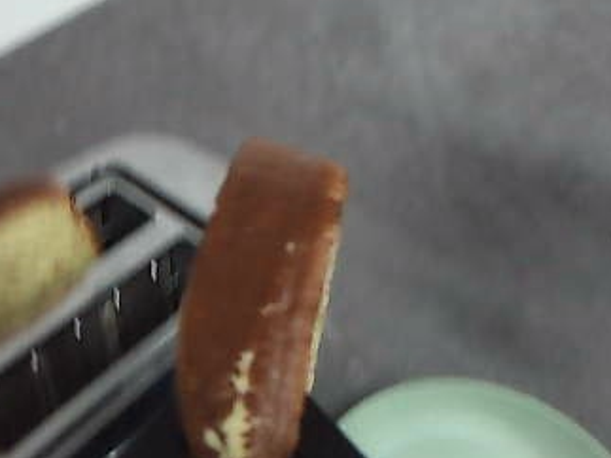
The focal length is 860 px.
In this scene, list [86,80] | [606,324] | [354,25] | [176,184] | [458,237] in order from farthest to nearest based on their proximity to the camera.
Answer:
[354,25] → [86,80] → [458,237] → [606,324] → [176,184]

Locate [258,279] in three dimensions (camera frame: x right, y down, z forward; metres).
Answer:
(-0.005, 0.006, 0.097)

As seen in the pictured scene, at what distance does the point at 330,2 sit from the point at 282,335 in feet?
2.93

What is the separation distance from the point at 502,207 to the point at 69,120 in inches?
15.42

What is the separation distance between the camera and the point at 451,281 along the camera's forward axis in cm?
67.3

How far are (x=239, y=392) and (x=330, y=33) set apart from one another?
2.759 ft

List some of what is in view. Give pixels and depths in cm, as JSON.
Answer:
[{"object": "bread", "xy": [261, 311], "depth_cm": 9.5}]

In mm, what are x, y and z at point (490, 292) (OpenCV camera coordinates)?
(140, 48, 668)

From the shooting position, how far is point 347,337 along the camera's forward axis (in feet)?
2.06

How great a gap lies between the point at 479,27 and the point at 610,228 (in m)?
0.30

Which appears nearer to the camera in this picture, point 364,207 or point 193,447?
point 193,447

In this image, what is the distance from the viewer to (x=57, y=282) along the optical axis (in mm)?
409

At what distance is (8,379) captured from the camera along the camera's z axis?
0.38 m

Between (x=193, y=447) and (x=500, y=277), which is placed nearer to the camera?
(x=193, y=447)

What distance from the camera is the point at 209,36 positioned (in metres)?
0.89

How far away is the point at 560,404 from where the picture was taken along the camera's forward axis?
1.979ft

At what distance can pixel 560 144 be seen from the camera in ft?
2.62

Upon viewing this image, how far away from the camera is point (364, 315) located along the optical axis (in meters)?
0.64
